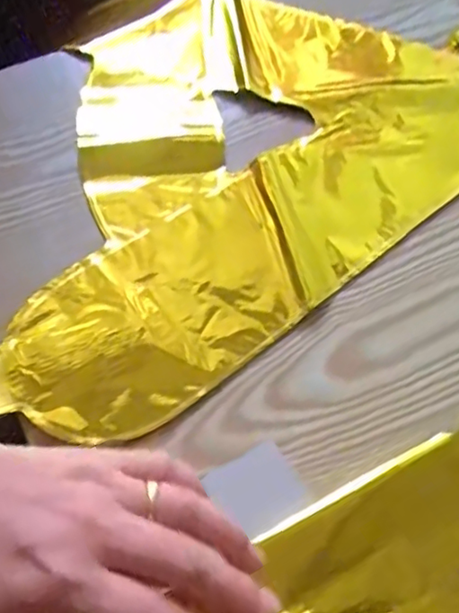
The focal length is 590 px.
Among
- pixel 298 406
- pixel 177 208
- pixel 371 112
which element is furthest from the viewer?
pixel 371 112

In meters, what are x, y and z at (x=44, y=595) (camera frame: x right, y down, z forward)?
(-0.065, 0.102, 0.203)

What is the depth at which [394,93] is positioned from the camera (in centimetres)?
44.1

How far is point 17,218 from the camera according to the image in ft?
1.203

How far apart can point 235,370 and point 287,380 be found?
2.9 centimetres

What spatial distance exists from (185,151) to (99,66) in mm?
104

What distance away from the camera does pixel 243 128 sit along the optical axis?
1.353 ft

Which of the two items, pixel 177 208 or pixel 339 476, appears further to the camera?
pixel 177 208

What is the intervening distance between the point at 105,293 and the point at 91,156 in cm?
10.5

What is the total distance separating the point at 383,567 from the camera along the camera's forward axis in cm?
28.6

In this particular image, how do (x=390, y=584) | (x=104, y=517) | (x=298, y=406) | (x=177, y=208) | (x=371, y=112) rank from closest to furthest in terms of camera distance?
(x=104, y=517) → (x=390, y=584) → (x=298, y=406) → (x=177, y=208) → (x=371, y=112)

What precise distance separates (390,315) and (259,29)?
0.249m

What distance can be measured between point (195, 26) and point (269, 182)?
16.1cm

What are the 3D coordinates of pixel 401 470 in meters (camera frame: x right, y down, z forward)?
(0.086, 0.083, 0.306)

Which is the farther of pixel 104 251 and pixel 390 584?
pixel 104 251

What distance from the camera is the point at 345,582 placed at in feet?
0.915

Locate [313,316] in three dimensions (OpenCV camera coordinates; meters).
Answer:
(0.048, 0.006, 0.349)

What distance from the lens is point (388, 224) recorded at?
0.382 metres

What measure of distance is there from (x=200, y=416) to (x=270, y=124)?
8.40 inches

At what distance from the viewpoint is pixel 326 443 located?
12.43 inches

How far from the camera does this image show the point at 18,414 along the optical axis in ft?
0.987

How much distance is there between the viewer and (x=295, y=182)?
0.394m
